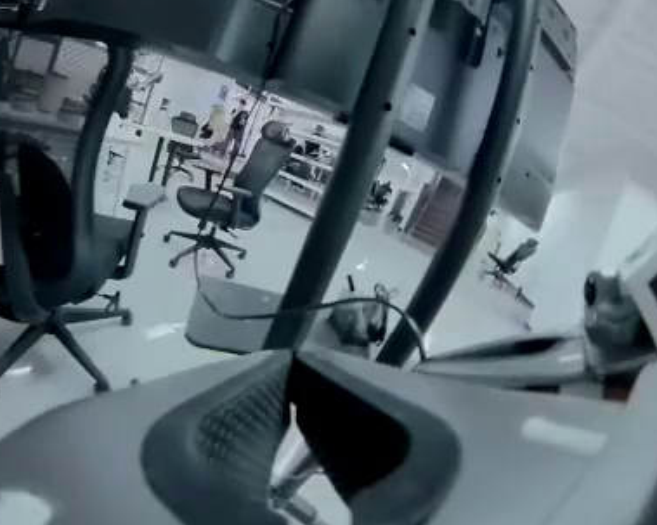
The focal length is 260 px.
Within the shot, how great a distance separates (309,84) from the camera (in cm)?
28.1

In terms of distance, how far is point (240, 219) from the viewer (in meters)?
1.594

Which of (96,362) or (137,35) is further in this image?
(96,362)

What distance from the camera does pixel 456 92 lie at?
1.165 feet

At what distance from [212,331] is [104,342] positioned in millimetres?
829

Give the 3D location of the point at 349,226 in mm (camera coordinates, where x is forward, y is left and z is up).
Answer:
(297, -24, 41)

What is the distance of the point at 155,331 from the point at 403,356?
1066 mm

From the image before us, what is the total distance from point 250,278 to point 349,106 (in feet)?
5.492

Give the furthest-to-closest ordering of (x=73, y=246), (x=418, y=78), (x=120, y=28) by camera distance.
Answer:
(x=73, y=246)
(x=418, y=78)
(x=120, y=28)

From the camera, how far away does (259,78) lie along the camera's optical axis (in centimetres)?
28.0

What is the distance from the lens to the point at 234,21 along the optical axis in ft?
0.720

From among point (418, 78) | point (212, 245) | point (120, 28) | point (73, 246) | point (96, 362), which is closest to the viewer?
point (120, 28)

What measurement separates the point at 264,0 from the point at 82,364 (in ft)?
3.435

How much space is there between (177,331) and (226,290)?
0.743 metres

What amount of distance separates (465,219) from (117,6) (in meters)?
0.560

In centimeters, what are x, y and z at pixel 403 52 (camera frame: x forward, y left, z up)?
(22.5, -8.8, 21.8)

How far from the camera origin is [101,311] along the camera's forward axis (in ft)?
2.596

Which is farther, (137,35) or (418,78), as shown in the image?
(418,78)

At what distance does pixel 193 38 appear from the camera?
214 mm

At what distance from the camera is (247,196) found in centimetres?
149.2

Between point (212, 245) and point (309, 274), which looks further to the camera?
point (212, 245)

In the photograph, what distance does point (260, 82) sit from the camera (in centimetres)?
29.2

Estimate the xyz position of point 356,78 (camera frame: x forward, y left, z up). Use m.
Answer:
(0.295, -0.044, 0.239)
